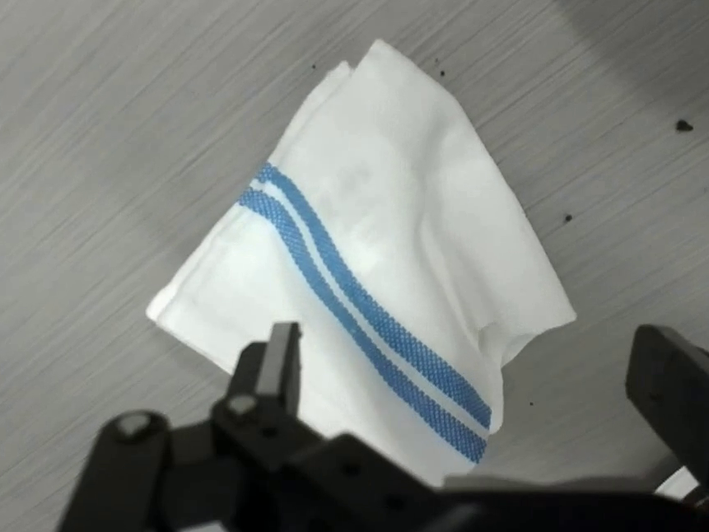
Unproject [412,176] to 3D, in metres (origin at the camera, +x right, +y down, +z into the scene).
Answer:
(0.024, -0.037, 0.250)

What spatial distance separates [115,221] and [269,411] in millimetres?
191

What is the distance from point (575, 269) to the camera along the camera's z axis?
288 millimetres

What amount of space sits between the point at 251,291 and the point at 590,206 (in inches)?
6.21

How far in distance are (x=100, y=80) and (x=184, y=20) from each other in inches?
1.69

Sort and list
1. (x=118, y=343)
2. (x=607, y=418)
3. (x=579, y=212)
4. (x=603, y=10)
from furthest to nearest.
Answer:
(x=607, y=418) → (x=118, y=343) → (x=579, y=212) → (x=603, y=10)

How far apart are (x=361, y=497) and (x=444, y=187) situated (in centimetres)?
19.0

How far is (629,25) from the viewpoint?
0.24 meters

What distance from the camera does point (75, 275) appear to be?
0.936 feet

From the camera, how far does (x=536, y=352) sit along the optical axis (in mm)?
313

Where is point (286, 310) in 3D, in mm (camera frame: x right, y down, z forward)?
(-32, 21, 279)

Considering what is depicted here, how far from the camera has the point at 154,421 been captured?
0.345ft

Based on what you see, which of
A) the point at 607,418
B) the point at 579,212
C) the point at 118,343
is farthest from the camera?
the point at 607,418

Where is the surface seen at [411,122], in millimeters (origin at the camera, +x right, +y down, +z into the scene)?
(23, -57, 243)

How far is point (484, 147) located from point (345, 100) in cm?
6.4

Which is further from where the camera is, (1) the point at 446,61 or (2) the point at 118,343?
(2) the point at 118,343

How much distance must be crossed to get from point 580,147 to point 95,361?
0.26m

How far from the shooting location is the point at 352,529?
84 millimetres

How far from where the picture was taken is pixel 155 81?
244 millimetres

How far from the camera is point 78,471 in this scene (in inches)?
13.74

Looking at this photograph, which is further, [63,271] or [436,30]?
[63,271]

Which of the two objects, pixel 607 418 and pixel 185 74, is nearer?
pixel 185 74

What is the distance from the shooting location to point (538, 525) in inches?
3.35
